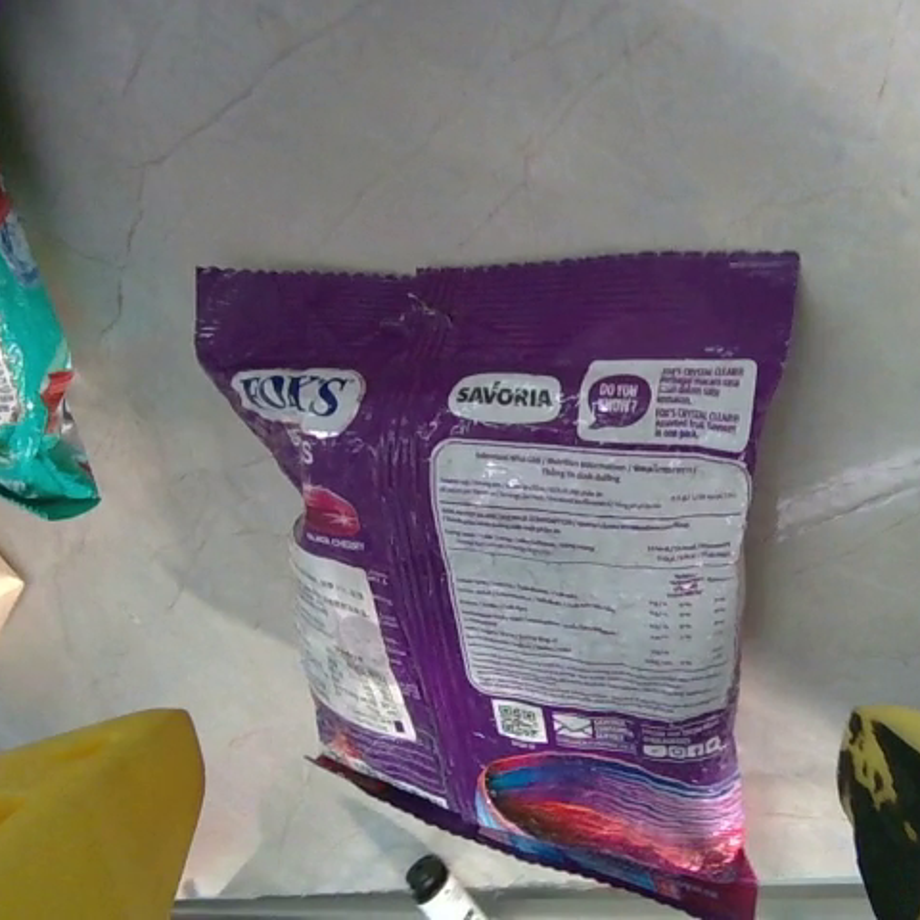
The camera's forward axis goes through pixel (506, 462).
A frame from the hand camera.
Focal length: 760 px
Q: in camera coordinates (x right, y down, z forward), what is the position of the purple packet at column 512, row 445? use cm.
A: (0.1, -0.3, 13.7)
